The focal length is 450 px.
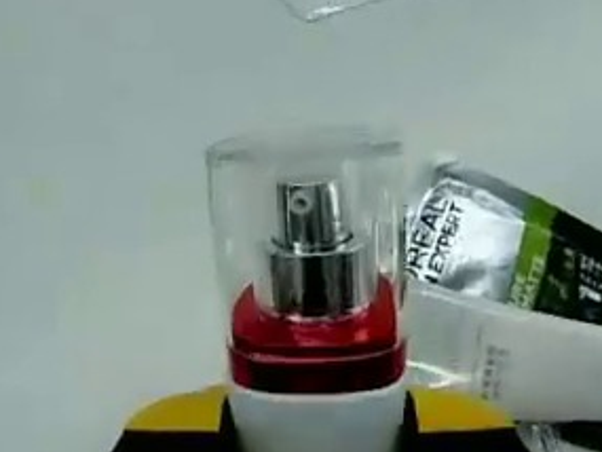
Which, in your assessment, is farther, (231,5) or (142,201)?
(231,5)

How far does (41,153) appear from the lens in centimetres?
22.7

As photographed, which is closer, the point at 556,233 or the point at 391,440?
the point at 391,440

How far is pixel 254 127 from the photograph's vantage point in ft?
0.788

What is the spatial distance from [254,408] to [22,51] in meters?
0.308

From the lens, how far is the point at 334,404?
82 mm

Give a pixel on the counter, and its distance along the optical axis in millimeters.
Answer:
(49, 104), 242 millimeters

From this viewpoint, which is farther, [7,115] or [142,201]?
[7,115]

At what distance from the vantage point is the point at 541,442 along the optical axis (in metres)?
0.173

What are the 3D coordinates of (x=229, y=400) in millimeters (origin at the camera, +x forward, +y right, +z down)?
(98, -17, 41)

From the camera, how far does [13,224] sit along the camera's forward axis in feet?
0.682

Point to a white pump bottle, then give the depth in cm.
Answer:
[311,379], 8.2 cm

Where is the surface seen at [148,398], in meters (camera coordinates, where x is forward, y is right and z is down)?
(0.179, -0.067, 0.077)

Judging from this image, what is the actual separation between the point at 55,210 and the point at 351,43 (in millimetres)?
207

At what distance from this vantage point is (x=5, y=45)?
0.870ft

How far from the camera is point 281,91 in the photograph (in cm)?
25.2

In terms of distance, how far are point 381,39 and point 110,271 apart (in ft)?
0.721

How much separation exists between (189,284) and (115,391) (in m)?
0.062

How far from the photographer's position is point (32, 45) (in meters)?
0.264
